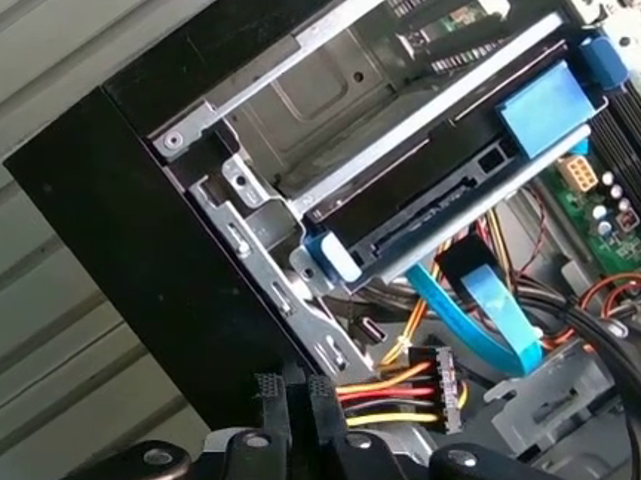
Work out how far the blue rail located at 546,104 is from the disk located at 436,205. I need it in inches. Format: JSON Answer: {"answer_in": 1.9}
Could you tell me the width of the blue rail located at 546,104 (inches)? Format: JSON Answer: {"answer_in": 1.0}
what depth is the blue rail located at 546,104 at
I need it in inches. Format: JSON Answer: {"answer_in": 7.4}
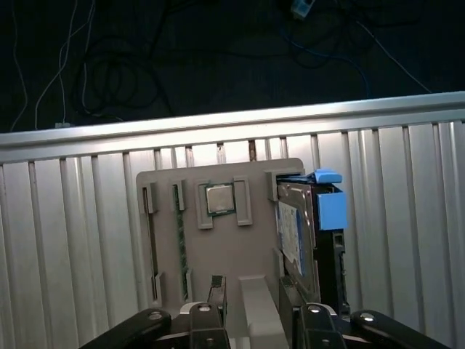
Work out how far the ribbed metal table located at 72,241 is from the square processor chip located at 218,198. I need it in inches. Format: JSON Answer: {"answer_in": 7.7}
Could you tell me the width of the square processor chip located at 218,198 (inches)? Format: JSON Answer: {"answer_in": 1.3}
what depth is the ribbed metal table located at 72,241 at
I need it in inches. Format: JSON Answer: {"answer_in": 14.2}
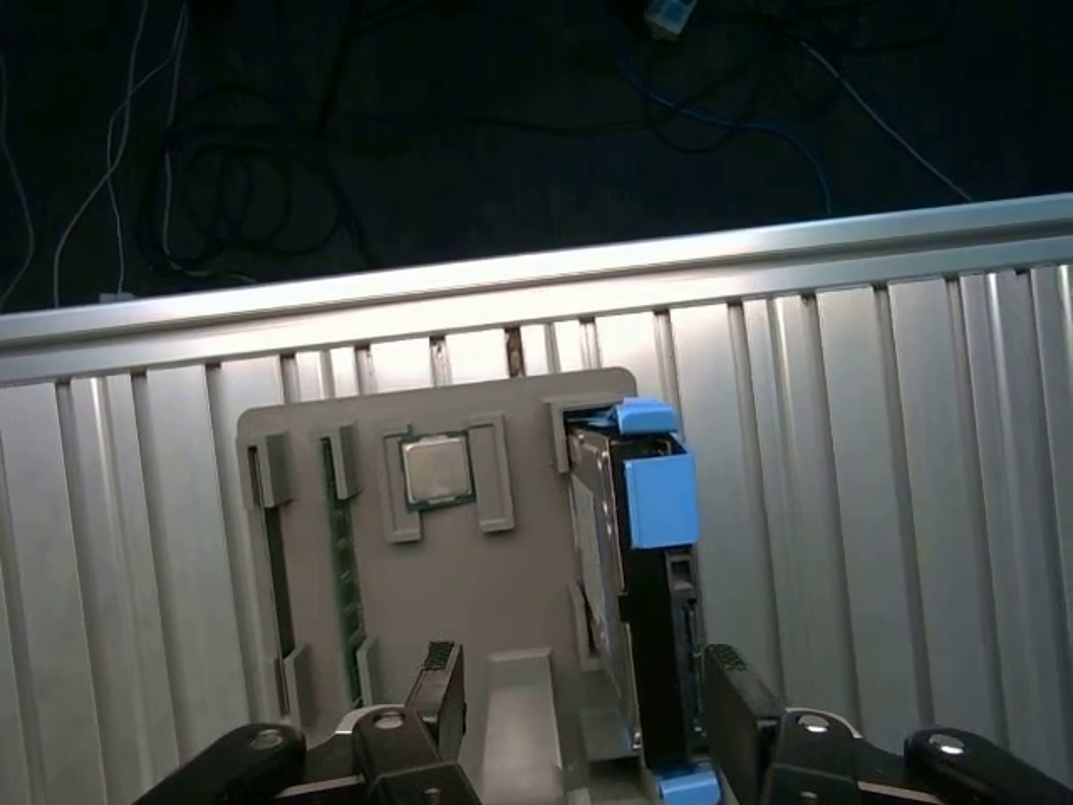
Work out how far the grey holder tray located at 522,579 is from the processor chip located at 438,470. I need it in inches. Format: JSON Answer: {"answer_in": 2.8}
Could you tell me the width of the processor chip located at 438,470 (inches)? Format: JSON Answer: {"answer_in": 1.2}
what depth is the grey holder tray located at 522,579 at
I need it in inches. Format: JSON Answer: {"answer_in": 13.5}
